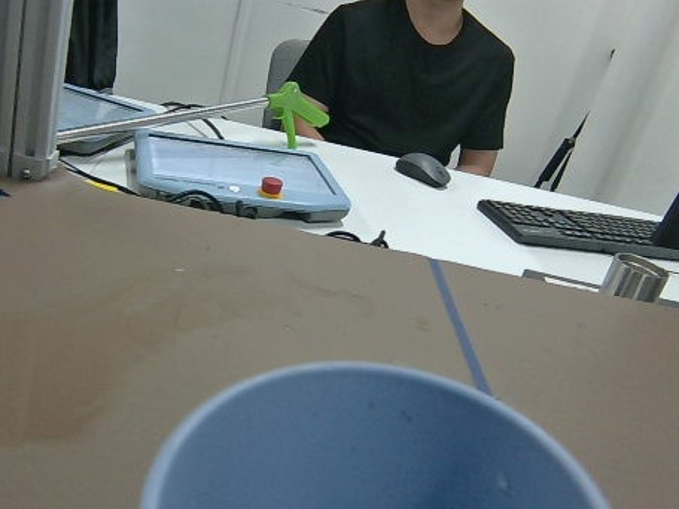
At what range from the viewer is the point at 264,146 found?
1109mm

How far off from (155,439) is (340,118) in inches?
49.70

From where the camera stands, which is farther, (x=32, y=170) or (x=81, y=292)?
(x=32, y=170)

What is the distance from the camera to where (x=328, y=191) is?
39.31 inches

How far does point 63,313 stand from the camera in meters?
0.440

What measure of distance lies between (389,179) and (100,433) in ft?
3.016

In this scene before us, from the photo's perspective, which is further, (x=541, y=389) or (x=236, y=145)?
(x=236, y=145)

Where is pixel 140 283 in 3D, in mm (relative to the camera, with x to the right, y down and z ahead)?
(-147, 22, 502)

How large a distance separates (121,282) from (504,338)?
0.309 meters

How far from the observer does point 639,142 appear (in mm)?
2395

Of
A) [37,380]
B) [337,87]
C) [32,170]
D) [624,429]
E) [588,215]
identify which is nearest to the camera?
[37,380]

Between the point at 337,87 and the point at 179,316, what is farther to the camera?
the point at 337,87

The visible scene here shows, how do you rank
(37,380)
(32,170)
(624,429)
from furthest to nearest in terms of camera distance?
(32,170) > (624,429) > (37,380)

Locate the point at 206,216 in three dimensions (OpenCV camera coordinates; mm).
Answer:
(-125, -36, 640)

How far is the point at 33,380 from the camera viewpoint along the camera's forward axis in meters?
0.377

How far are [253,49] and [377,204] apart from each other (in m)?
1.552

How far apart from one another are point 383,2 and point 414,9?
3.06 inches

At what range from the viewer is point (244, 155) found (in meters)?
1.051

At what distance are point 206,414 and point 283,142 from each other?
3.603 ft

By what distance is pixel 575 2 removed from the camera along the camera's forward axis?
97.03 inches

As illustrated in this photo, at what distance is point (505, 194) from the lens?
1332 millimetres

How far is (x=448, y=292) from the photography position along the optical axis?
62.9cm

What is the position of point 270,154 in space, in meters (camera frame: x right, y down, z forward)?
(-0.111, -0.161, 1.092)
